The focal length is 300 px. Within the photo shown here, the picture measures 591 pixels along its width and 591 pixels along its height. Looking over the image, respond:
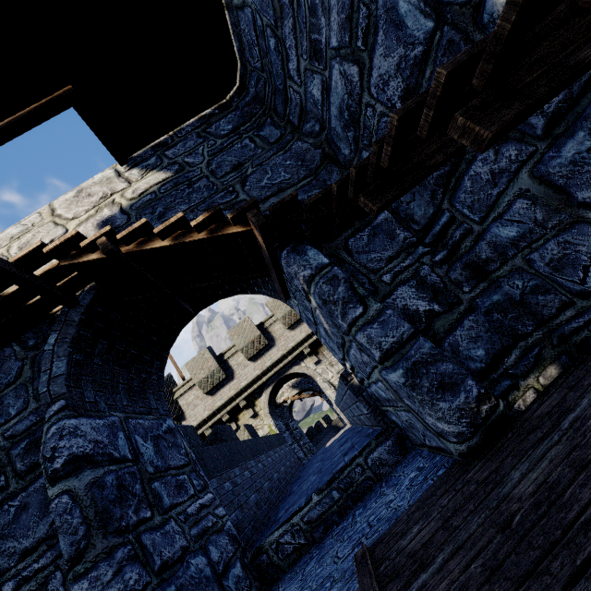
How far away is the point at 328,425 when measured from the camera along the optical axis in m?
29.9

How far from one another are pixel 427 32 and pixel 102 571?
4945 millimetres

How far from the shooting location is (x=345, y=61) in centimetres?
301

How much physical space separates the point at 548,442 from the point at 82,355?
4.60 meters

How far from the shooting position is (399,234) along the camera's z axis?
3.59 metres

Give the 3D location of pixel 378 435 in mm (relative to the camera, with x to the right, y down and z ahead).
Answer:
(1254, 2123, 4484)

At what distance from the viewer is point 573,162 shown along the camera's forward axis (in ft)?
6.57

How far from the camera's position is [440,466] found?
313 centimetres

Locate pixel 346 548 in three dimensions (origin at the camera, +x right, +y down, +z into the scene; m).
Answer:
(0.55, 2.72, 3.18)

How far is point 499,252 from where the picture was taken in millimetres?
2967

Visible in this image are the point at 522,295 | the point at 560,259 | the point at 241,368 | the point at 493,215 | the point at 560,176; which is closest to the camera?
the point at 560,176

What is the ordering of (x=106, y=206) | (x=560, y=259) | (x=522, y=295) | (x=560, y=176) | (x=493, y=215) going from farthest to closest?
(x=106, y=206) > (x=522, y=295) > (x=493, y=215) > (x=560, y=259) > (x=560, y=176)

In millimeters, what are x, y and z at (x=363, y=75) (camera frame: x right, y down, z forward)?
(677, -2197, 2947)

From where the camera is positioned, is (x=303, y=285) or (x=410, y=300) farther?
(x=303, y=285)

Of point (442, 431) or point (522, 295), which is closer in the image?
point (442, 431)

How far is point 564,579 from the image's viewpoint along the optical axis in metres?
1.20

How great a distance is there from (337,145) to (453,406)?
3.37 m

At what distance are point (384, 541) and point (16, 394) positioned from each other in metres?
4.16

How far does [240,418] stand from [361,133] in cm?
1375

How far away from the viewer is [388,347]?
113 inches

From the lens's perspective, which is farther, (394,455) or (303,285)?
(394,455)

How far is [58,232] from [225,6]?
12.9 ft

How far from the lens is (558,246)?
245 cm
